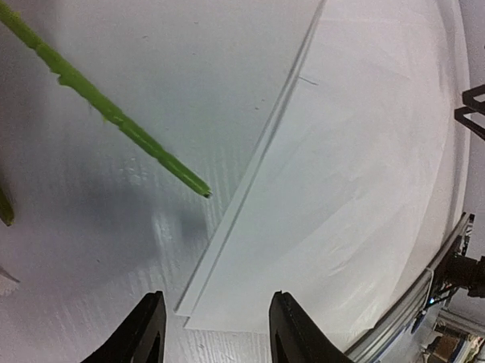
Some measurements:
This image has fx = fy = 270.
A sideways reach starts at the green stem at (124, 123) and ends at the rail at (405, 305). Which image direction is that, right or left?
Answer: Right
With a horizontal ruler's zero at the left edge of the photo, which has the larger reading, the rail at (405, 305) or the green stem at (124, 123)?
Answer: The rail
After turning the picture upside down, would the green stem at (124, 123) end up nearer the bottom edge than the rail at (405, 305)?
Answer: Yes
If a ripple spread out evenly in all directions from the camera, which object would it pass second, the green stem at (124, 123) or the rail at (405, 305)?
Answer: The rail
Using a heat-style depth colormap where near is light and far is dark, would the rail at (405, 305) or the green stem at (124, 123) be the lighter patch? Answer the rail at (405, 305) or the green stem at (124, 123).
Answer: The green stem
